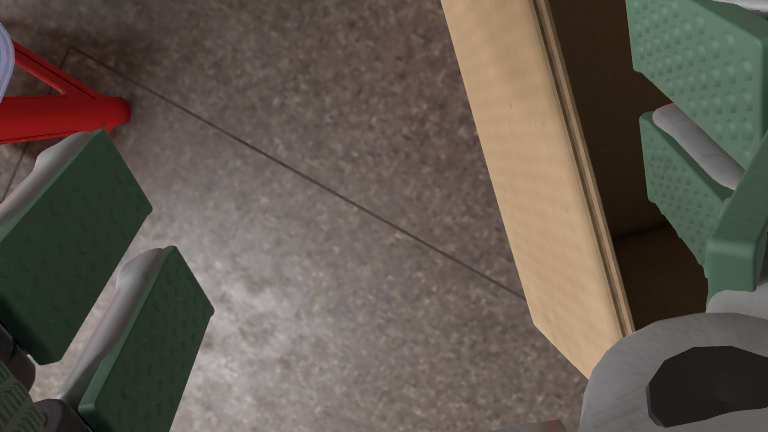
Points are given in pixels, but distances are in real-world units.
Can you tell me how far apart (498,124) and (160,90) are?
0.692 metres

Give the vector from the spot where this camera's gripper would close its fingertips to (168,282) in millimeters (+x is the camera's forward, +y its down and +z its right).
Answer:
(8, 22, -46)

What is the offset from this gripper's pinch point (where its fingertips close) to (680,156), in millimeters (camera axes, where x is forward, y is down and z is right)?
(-17, -2, 51)

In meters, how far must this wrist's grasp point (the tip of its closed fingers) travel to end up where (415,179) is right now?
0.717

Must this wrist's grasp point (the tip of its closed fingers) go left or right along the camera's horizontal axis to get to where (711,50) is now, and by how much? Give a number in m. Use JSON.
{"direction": "right", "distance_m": 0.043}

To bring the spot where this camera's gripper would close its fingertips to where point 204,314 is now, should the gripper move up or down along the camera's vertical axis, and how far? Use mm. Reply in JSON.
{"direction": "down", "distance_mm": 31}

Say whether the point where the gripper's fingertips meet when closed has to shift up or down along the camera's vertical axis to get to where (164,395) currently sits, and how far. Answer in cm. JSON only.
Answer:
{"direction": "down", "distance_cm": 4.3}

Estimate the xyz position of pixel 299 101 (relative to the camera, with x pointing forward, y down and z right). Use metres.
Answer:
(0.840, -0.150, -0.110)

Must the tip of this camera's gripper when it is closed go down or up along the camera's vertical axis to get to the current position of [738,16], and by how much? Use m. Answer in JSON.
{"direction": "up", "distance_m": 0.017}

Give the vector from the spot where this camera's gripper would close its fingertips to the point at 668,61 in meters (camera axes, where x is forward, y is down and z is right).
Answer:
(-0.026, -0.016, 0.045)

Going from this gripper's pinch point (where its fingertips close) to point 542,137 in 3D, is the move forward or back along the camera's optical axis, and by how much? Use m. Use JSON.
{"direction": "forward", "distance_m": 0.085}

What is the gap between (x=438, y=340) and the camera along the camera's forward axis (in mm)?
876

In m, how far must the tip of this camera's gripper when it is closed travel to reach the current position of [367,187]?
0.723

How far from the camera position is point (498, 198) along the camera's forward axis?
31.2 cm

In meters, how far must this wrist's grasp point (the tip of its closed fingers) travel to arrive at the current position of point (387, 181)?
0.719

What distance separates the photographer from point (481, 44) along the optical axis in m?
0.255

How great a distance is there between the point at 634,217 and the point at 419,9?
1.562ft

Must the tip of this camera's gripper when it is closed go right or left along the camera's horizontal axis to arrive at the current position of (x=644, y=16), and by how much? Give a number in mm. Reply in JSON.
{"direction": "right", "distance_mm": 43}

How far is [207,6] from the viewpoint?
2.724 feet

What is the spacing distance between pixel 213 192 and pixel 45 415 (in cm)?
78.7
